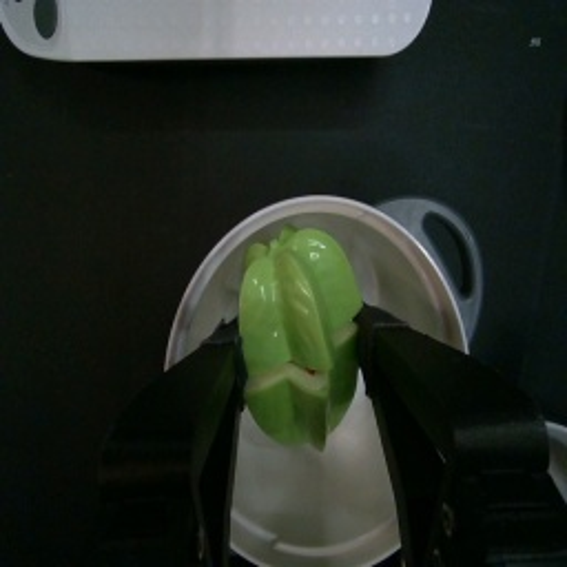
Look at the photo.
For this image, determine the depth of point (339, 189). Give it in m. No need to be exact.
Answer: 0.24 m
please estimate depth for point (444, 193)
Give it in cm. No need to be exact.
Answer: 24 cm
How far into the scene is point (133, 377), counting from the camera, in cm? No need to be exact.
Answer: 27 cm
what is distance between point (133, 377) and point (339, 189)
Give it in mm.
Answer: 188 mm
